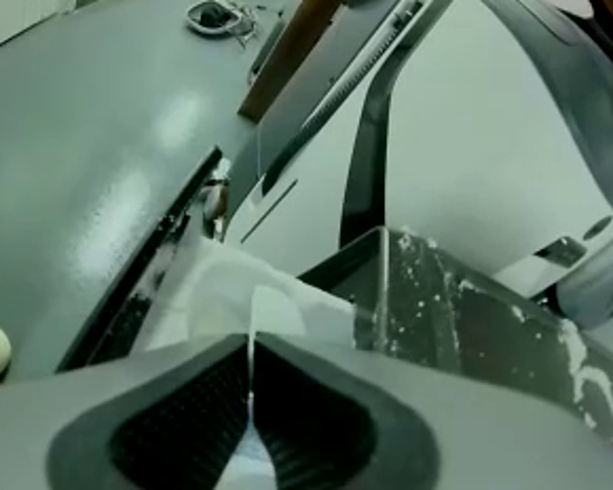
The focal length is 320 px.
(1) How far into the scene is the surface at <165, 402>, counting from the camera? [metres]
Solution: 0.070 m.
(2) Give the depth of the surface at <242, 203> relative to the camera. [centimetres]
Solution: 79.6 cm.
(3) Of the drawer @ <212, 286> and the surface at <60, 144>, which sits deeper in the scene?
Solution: The surface at <60, 144>.
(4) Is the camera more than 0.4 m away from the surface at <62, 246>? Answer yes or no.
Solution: Yes.
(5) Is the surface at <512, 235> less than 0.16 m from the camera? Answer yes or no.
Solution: No.
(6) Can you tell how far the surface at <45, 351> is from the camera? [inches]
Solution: 26.8 in.
